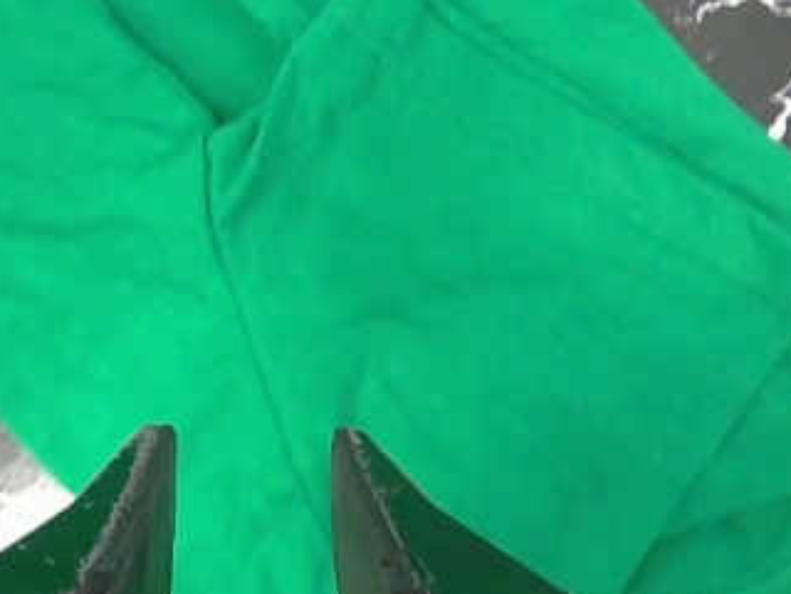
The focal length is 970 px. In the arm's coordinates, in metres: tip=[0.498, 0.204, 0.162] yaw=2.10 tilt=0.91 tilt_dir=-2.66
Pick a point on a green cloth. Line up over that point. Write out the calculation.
Green cloth: at (179, 55)
Going straight down, the gripper lands at: (225, 405)
Gap right in the image ≈ -0.015 m
Gap up in the image ≈ 0.106 m
Image right, in the arm's axes = (cos(yaw), sin(yaw)) = (cos(2.10), sin(2.10)) = (-0.505, 0.863)
Image up, in the arm's axes = (-sin(yaw), cos(yaw)) = (-0.863, -0.505)
Move = gap right × image right + gap up × image up = -0.015 × (-0.505, 0.863) + 0.106 × (-0.863, -0.505) = (-0.084, -0.066) m
Goal = tip + move = (0.498, 0.204) + (-0.084, -0.066) = (0.414, 0.138) m
Length of the move = √((-0.084)² + (-0.066)²) = 0.107 m
Lined up before the move (within 0.02 m)? 0.107 ≥ 0.02, so no
